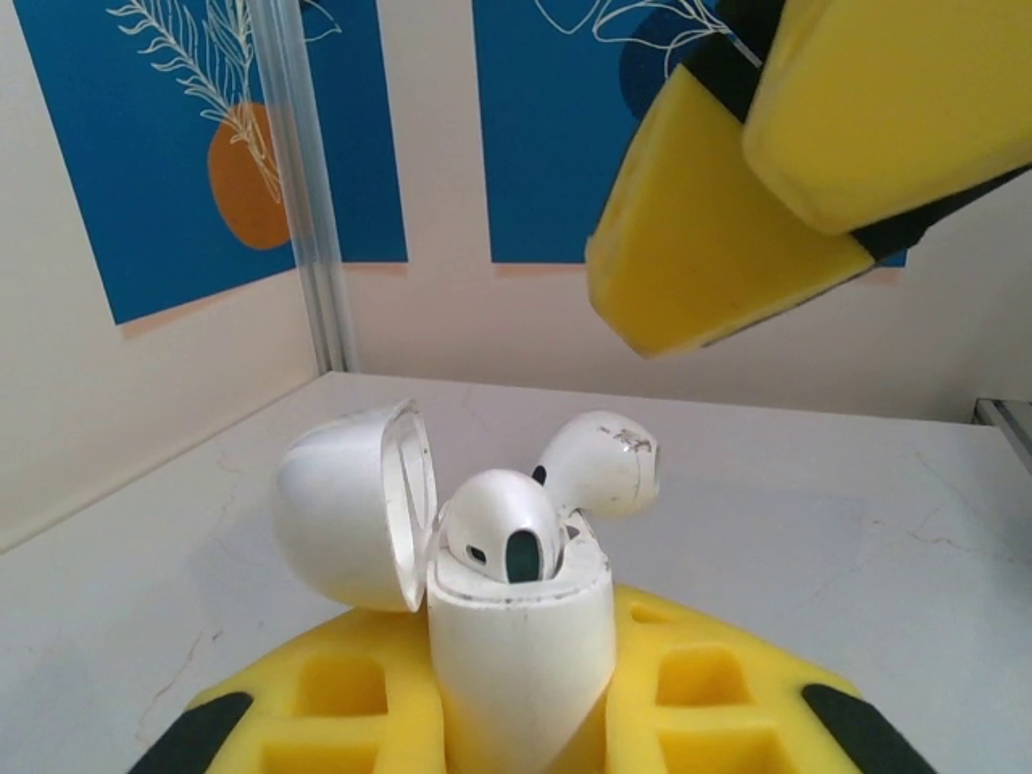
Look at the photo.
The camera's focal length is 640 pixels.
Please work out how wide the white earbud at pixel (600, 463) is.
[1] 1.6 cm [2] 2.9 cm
1
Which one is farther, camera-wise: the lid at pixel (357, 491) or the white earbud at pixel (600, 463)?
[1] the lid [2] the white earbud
2
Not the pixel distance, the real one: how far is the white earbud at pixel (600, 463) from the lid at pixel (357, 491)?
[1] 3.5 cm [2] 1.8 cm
1
